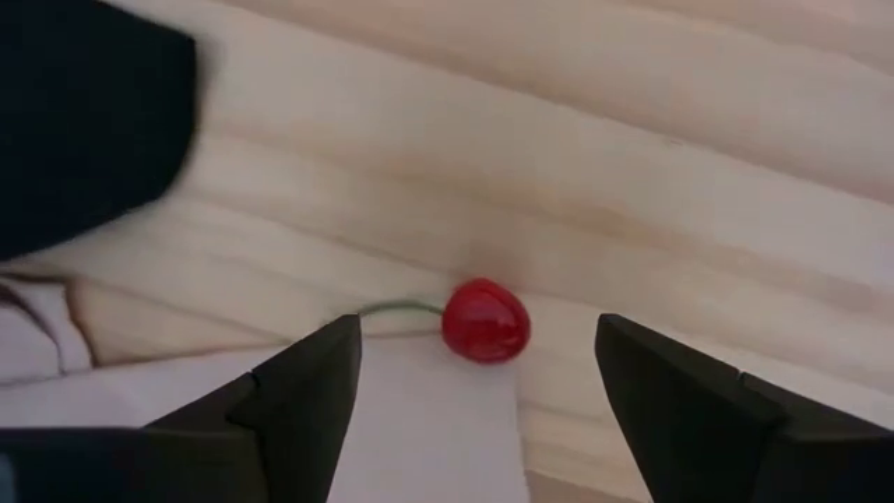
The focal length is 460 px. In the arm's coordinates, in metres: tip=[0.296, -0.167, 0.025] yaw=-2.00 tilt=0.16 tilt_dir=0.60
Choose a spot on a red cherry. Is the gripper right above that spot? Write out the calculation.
Red cherry: pixel (486, 320)
Spot straight below the gripper: (492, 296)
Error right in the image ≈ -0.001 m
Error up in the image ≈ -0.007 m
Image right, in the arm's axes = (cos(yaw), sin(yaw)) = (cos(-2.00), sin(-2.00)) = (-0.416, -0.909)
Image up, in the arm's axes = (-sin(yaw), cos(yaw)) = (0.909, -0.416)
Move = error right × image right + error up × image up = -0.001 × (-0.416, -0.909) + (-0.007) × (0.909, -0.416) = (-0.006, 0.004) m
Goal = tip + move = (0.296, -0.167) + (-0.006, 0.004) = (0.290, -0.163) m
Distance to move = √((-0.006)² + 0.004²) = 0.007 m
Lined up (within 0.02 m)? 0.007 < 0.02, so yes
